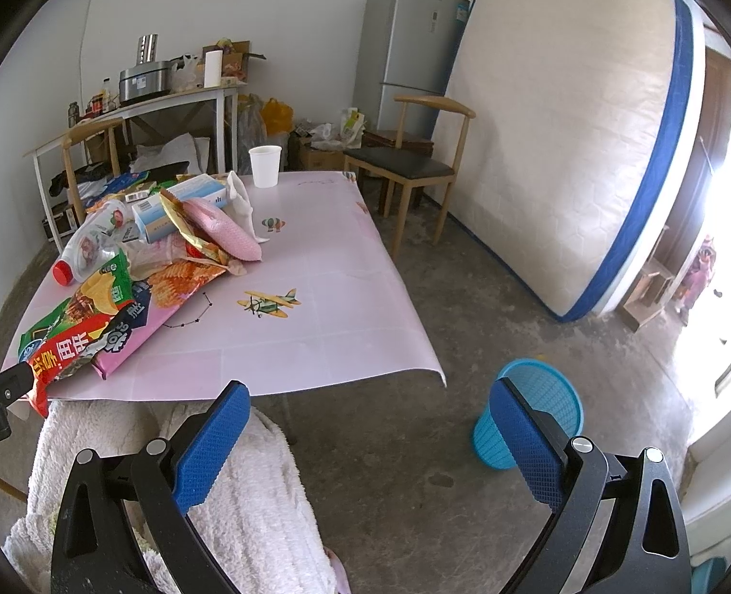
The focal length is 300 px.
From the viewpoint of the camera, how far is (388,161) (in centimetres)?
107.2

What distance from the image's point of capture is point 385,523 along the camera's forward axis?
18.83 inches

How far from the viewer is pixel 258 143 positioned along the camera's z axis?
1.53m

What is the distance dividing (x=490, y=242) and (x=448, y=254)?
10.32 inches

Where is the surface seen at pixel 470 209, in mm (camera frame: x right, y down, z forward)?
(566, -474, 1476)

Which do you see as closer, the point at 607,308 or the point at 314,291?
the point at 314,291

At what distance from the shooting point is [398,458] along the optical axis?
1.977 ft

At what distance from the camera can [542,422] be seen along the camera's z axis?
72 millimetres

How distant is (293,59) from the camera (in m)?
1.66

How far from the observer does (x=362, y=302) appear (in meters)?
0.32

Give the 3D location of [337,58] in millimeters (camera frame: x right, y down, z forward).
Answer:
(-233, -1863, 1736)

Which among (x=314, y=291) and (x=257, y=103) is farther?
(x=257, y=103)

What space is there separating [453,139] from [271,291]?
5.410 feet

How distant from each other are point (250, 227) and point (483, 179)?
134.0 cm

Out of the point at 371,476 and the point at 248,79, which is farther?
the point at 248,79

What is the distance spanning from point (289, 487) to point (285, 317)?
7.58 inches

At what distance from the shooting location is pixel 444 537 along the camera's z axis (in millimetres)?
454
